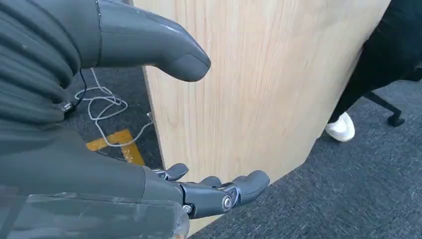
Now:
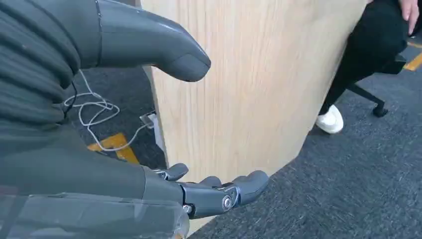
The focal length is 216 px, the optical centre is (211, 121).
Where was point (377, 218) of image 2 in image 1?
[384, 234]
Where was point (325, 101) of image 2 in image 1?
[336, 108]
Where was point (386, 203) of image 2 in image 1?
[395, 219]
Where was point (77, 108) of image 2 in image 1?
[87, 102]
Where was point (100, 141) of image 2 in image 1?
[107, 136]
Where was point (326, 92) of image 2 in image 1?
[337, 100]
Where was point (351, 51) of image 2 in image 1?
[365, 58]
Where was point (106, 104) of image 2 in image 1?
[114, 99]
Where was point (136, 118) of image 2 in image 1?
[143, 114]
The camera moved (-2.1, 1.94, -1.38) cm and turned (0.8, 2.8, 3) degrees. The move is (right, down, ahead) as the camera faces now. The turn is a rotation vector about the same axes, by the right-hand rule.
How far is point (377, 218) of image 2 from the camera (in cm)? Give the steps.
Match in image 1: (384, 234)
Lens distortion: small
Corrected for the turn = (384, 234) rotated by (-0.8, -2.8, -3) degrees = (374, 225)
Disparity in y = 225 − 218 = 7 px, too small to triangulate
Depth ≈ 80.0 cm
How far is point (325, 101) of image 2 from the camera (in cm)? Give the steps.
Match in image 1: (336, 108)
Lens distortion: small
Corrected for the turn = (336, 108) rotated by (-0.8, -2.8, -3) degrees = (321, 105)
Disparity in x = 321 − 325 = -4 px, too small to triangulate
Depth ≈ 82.6 cm
